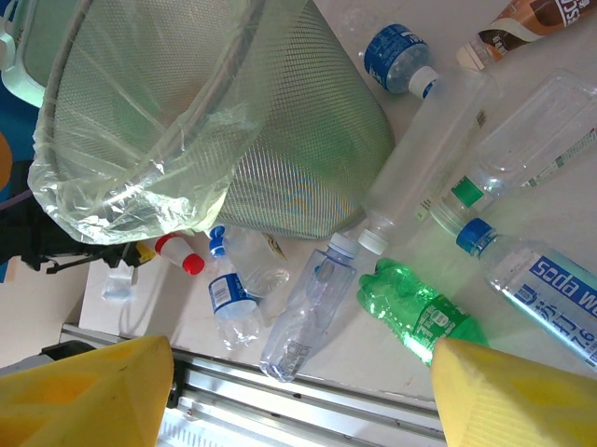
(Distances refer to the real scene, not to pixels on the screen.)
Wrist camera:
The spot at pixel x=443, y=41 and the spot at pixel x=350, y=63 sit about 164 mm from each other.
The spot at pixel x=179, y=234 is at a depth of 609 mm.
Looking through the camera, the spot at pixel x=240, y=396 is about 496 mm away.
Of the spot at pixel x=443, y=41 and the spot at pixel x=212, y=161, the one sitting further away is the spot at pixel x=443, y=41.
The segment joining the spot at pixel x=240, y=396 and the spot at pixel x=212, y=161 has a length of 379 mm.
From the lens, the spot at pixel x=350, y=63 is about 346 mm away.
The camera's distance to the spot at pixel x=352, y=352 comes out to 417 mm.
